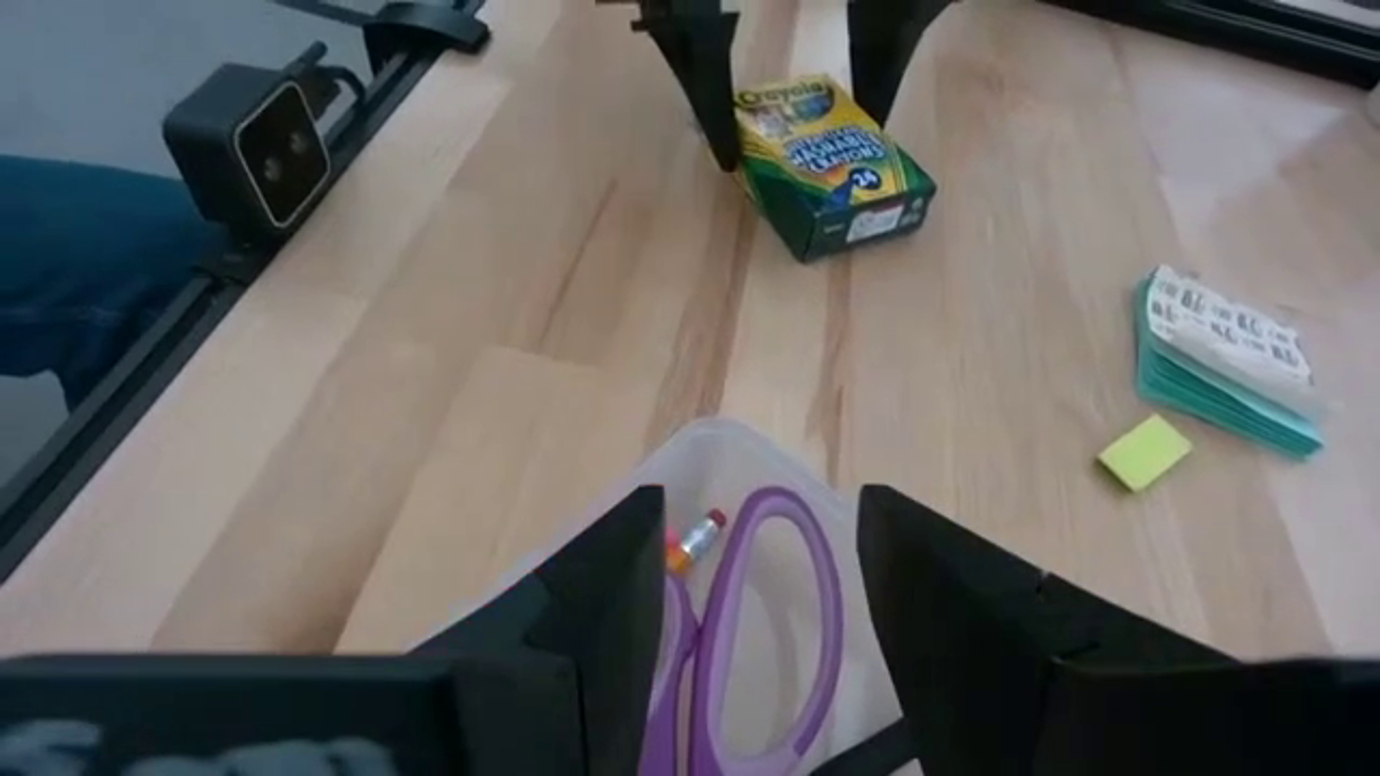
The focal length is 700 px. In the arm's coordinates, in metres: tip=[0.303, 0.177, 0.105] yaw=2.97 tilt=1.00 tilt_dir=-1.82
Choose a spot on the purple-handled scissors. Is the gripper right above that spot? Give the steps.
Purple-handled scissors: at (773, 503)
Where the gripper would land: (685, 671)
Error right in the image ≈ 0.026 m
Error up in the image ≈ 0.050 m
Image right, in the arm's axes = (cos(yaw), sin(yaw)) = (cos(2.97), sin(2.97)) = (-0.985, 0.171)
Image up, in the arm's axes = (-sin(yaw), cos(yaw)) = (-0.171, -0.985)
Move = error right × image right + error up × image up = 0.026 × (-0.985, 0.171) + 0.050 × (-0.171, -0.985) = (-0.034, -0.045) m
Target = tip + move = (0.303, 0.177) + (-0.034, -0.045) = (0.269, 0.132) m
Length of the move = √((-0.034)² + (-0.045)²) = 0.056 m
Lined up (within 0.02 m)? 0.056 ≥ 0.02, so no
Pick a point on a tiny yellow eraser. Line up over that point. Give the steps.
Tiny yellow eraser: at (1152, 445)
Where the gripper would land: (685, 671)
Error right in the image ≈ 0.194 m
Error up in the image ≈ 0.103 m
Image right, in the arm's axes = (cos(yaw), sin(yaw)) = (cos(2.97), sin(2.97)) = (-0.985, 0.171)
Image up, in the arm's axes = (-sin(yaw), cos(yaw)) = (-0.171, -0.985)
Move = error right × image right + error up × image up = 0.194 × (-0.985, 0.171) + 0.103 × (-0.171, -0.985) = (-0.209, -0.068) m
Target = tip + move = (0.303, 0.177) + (-0.209, -0.068) = (0.094, 0.109) m
Length of the move = √((-0.209)² + (-0.068)²) = 0.220 m
Lined up before the move (within 0.02 m)? 0.220 ≥ 0.02, so no
